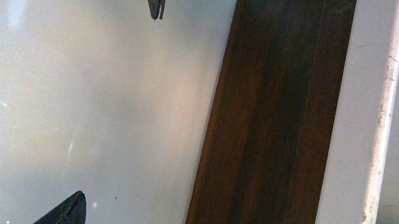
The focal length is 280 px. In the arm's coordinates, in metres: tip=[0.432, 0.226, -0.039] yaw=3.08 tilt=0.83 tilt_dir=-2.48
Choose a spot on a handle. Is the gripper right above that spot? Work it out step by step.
Handle: pixel (355, 145)
Going straight down, the gripper lands at: (75, 169)
Gap right in the image: about 0.020 m
Gap up in the image: about 0.022 m
Image right, in the arm's axes = (cos(yaw), sin(yaw)) = (cos(3.08), sin(3.08)) = (-0.998, 0.062)
Image up, in the arm's axes = (-sin(yaw), cos(yaw)) = (-0.062, -0.998)
Move = gap right * image right + gap up * image up = 0.020 * (-0.998, 0.062) + 0.022 * (-0.062, -0.998) = (-0.021, -0.021) m
Goal = tip + move = (0.432, 0.226) + (-0.021, -0.021) = (0.411, 0.205) m
Length of the move = sqrt((-0.021)^2 + (-0.021)^2) = 0.030 m
Lined up (within 0.02 m)? 0.030 >= 0.02, so no
